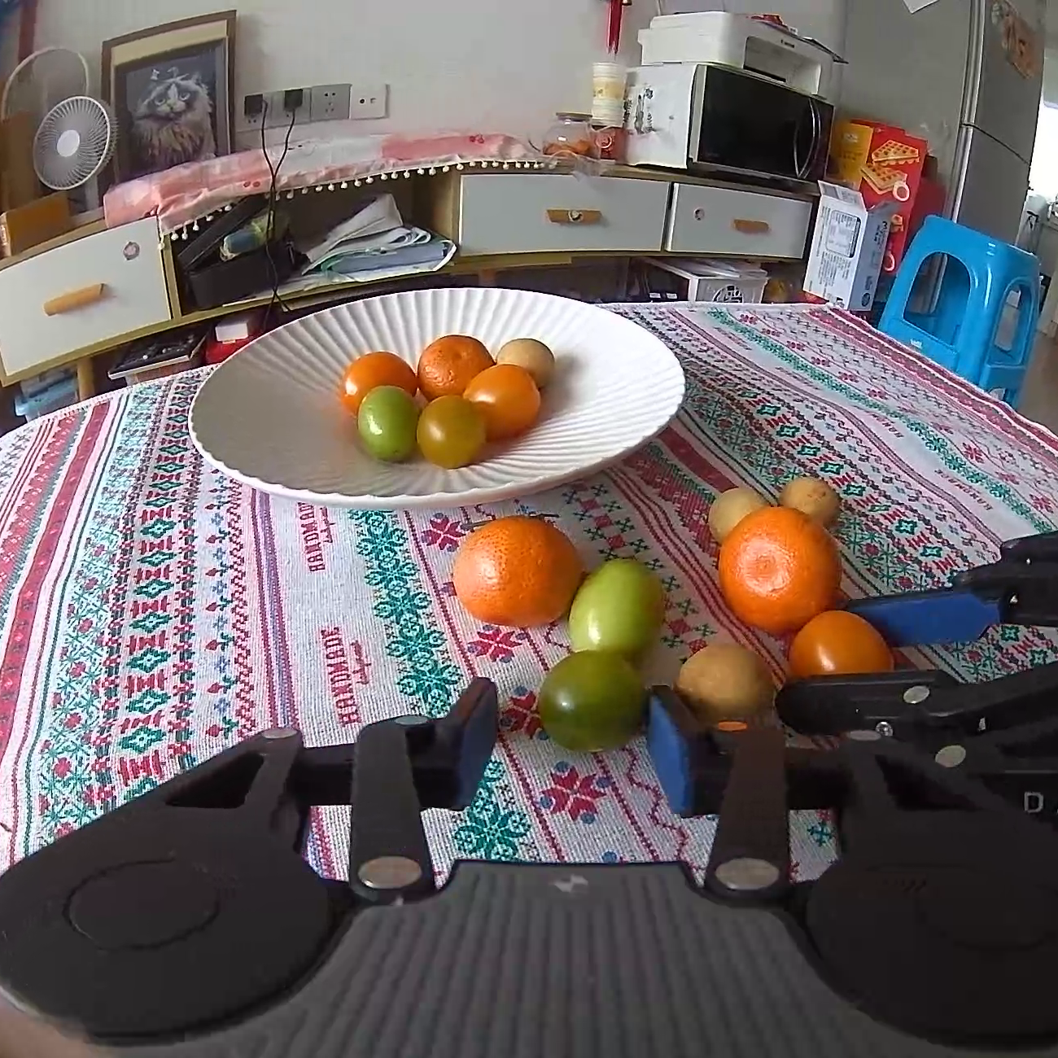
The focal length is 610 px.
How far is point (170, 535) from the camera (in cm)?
20.8
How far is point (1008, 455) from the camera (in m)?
0.312
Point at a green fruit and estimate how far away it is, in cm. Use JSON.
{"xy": [590, 696], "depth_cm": 14.5}
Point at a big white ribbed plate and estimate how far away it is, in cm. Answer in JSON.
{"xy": [269, 420], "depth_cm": 23.0}
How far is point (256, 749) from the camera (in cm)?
8.6
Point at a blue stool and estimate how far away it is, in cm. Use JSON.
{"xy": [984, 269], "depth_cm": 103.2}
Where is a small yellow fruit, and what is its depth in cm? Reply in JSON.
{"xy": [731, 501], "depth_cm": 22.1}
